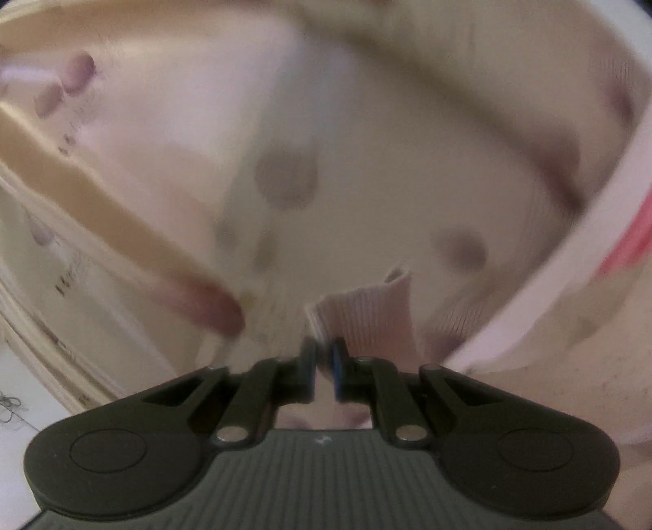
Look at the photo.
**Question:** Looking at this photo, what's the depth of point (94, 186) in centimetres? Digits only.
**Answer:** 32.4

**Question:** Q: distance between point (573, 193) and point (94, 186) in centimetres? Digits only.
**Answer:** 63.0

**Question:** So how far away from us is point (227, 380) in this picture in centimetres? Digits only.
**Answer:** 8.2

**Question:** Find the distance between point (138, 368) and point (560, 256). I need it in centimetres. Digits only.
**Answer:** 76.3

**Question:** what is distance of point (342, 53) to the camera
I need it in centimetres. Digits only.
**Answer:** 24.8

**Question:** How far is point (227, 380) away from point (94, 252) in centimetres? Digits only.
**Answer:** 39.8

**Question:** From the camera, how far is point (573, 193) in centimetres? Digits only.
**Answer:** 26.8

